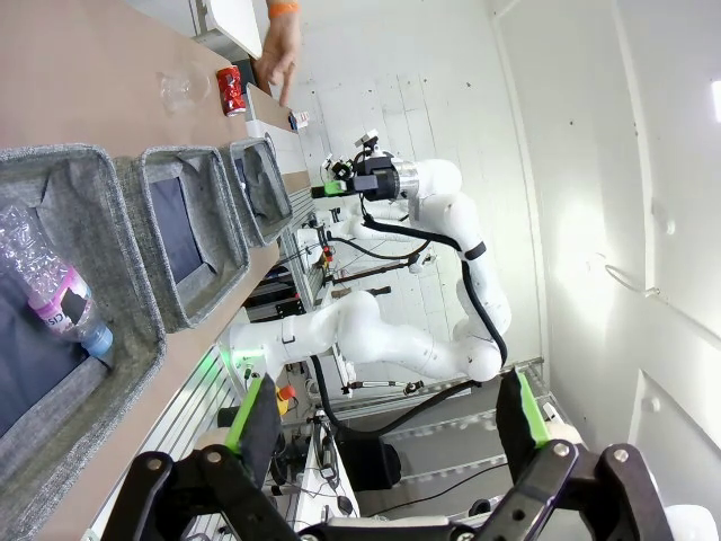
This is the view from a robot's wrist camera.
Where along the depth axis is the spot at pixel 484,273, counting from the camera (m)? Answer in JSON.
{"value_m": 0.834}
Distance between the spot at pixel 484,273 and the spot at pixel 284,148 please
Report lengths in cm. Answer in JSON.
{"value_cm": 187.6}
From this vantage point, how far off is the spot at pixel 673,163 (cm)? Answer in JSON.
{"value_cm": 163.8}
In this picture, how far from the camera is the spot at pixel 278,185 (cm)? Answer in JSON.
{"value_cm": 101.0}
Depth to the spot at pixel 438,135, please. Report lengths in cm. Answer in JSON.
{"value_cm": 345.5}
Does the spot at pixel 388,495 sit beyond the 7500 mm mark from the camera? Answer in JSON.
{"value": false}
